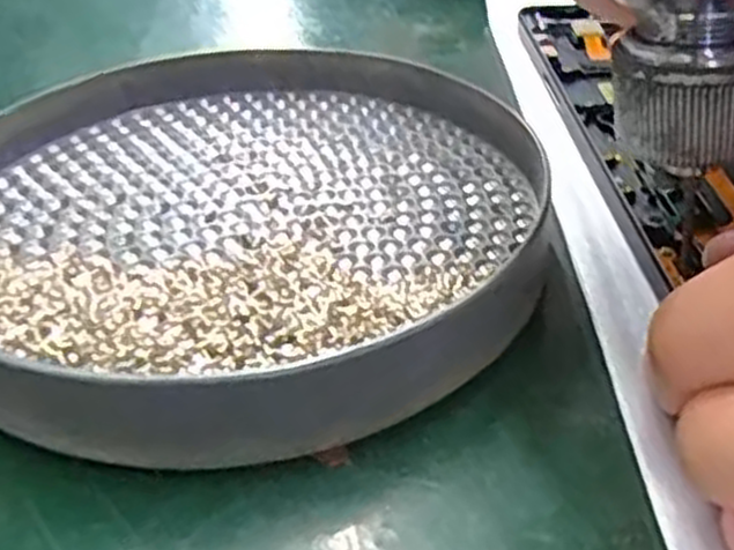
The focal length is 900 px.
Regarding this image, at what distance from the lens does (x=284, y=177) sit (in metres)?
0.200

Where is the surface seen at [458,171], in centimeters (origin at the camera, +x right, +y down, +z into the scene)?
(2.0, -2.3, 19.7)

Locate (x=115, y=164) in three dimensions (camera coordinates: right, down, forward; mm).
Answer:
(-52, -24, 206)

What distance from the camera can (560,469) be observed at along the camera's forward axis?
0.140m

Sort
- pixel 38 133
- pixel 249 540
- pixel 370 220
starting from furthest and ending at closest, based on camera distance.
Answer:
pixel 38 133
pixel 370 220
pixel 249 540

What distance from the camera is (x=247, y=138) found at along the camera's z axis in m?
0.214

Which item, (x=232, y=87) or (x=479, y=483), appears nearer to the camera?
(x=479, y=483)

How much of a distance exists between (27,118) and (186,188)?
0.040 metres

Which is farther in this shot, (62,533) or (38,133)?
(38,133)

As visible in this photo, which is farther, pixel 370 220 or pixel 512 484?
pixel 370 220

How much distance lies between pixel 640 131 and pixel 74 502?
101 mm

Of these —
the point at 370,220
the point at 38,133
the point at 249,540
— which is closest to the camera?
the point at 249,540

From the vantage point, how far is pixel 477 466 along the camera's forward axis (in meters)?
0.142

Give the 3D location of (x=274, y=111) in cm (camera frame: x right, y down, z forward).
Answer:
(-2.1, -4.0, 22.5)

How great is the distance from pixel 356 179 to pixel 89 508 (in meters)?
0.086

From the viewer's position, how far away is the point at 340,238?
0.588 feet

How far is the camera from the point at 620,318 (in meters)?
0.164

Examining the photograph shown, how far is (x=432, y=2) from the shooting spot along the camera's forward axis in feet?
0.989

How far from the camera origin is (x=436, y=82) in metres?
0.212

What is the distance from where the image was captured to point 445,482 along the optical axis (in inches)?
5.51

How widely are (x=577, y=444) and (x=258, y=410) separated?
50mm

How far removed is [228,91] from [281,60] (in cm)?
1.5
